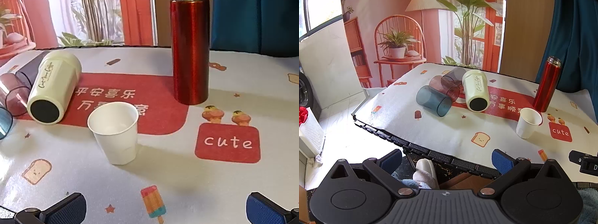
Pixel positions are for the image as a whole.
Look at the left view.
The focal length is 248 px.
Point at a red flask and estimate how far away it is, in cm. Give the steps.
Location: (190, 44)
Edge pixels: (171, 45), (209, 44)
Size in pixels = √((209 - 171)² + (45 - 44)²) = 38 px
Physical size ≈ 5.9 cm
Depth = focal length × physical size / size in pixels = 248 × 5.9 / 38 = 38.5 cm
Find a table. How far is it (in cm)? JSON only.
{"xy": [293, 186], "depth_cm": 28.5}
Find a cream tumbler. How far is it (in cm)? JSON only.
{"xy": [54, 86], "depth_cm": 37.8}
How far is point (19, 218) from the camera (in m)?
0.08
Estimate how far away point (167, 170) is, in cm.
32.2
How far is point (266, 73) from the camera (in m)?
0.49
